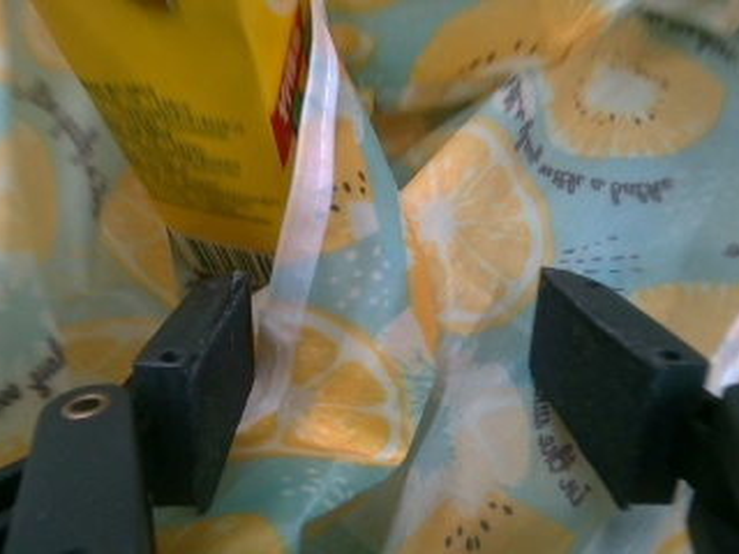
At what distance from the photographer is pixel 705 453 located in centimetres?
6.5

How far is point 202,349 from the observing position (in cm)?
7.0

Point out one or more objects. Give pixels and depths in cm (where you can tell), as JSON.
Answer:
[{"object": "white strap", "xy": [296, 197]}, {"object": "carton", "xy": [188, 116], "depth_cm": 9.5}]

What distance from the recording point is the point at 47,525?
0.148ft

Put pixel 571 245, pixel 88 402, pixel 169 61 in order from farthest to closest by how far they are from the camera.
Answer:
1. pixel 571 245
2. pixel 169 61
3. pixel 88 402

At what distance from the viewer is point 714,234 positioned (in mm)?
131

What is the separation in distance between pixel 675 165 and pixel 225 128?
127 mm

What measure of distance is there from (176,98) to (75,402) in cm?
5.8

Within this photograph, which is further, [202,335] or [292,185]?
[292,185]

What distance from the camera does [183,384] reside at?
0.07m

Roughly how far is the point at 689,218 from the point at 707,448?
90 millimetres

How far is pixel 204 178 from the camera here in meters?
0.11

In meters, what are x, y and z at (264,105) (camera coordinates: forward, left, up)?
(0.089, 0.019, 0.031)

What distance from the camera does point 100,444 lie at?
0.06 m

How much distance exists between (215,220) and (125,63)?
0.04 metres

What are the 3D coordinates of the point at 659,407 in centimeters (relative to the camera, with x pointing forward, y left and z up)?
(6.9, -3.9, -1.7)

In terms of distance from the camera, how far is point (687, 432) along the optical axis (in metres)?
0.07

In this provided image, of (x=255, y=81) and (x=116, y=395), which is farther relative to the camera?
(x=255, y=81)
